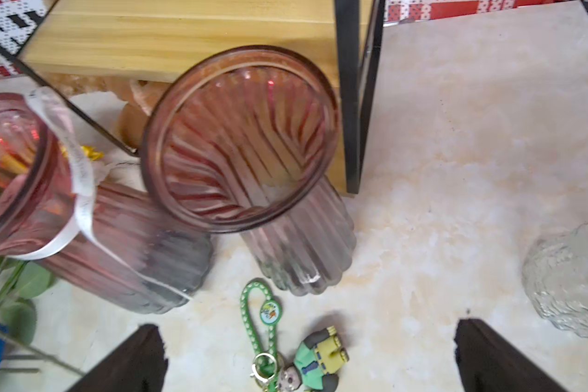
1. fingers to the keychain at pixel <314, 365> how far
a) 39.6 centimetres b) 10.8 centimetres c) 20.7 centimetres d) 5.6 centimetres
c)
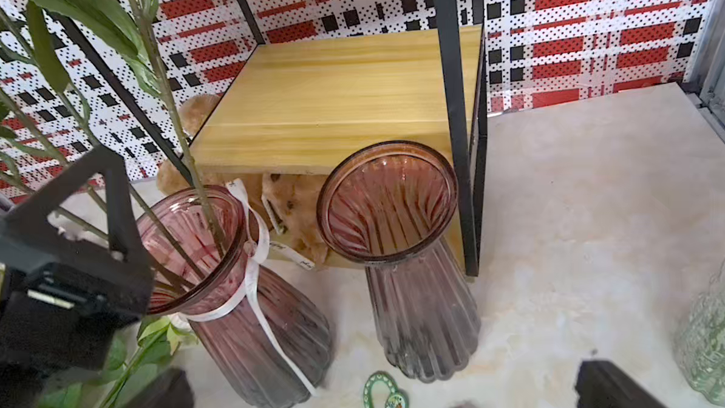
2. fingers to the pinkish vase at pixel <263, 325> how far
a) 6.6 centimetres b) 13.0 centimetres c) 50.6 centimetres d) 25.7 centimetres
d)
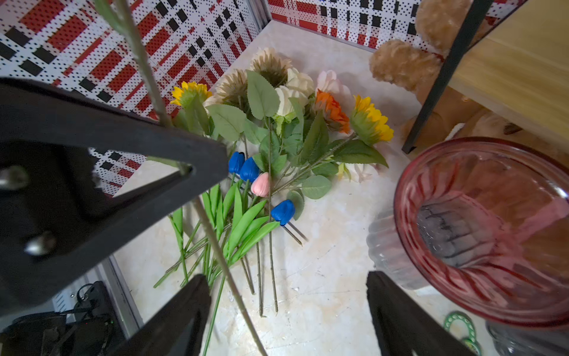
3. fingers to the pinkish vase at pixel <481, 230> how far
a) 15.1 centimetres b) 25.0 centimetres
a)
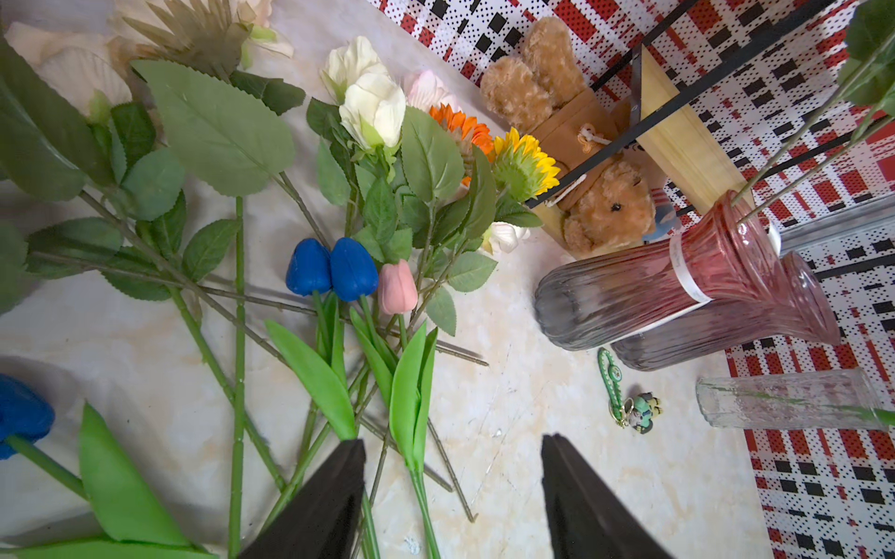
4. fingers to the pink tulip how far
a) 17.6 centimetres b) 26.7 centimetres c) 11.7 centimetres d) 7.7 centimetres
a)
